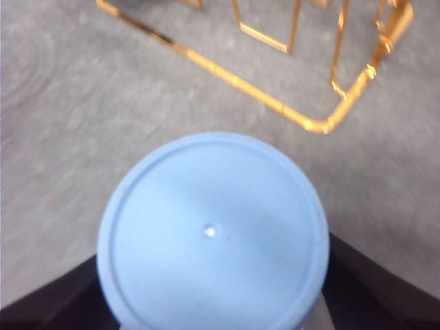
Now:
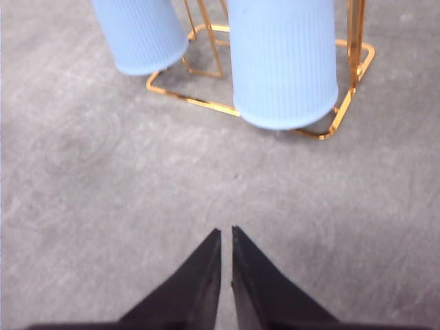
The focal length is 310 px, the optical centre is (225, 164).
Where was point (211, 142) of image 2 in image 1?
[173, 107]
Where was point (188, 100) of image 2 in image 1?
[151, 35]
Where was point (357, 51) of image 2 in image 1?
[396, 19]
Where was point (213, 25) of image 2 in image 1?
out of view
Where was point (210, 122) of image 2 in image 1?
[175, 75]
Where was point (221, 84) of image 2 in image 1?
[199, 19]
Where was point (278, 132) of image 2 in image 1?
[262, 110]
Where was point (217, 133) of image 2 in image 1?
[183, 94]
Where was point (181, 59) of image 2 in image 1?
out of view
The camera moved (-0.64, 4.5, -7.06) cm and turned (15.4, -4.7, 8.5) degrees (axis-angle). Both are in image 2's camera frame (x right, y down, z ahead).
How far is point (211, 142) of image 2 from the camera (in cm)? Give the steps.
Same point in image 1: (173, 107)
Lens distortion: small
Without the rotation = (173, 107) rotated by (-15.4, 4.7, -8.5) degrees = (198, 197)
Parallax in y = 197 - 142 = 55 px
Pixels from centre = 197 - 164 = 33 px
Depth = (focal length * move down - pixels from centre * move ahead) / parallax = (310 * 4.5 - 33 * (-7.06)) / 55 = (1395 - (-232.98)) / 55 = 1627.98 / 55 = 29.6 cm
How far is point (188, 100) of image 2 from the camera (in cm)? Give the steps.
Same point in image 1: (151, 35)
Lens distortion: small
Without the rotation = (151, 35) rotated by (-15.4, 4.7, -8.5) degrees = (171, 135)
Parallax in y = 135 - 100 = 35 px
Pixels from centre = 135 - 164 = -29 px
Depth = (focal length * move down - pixels from centre * move ahead) / parallax = (310 * 4.5 - (-29) * (-7.06)) / 35 = (1395 - 204.74) / 35 = 1190.26 / 35 = 34.0 cm
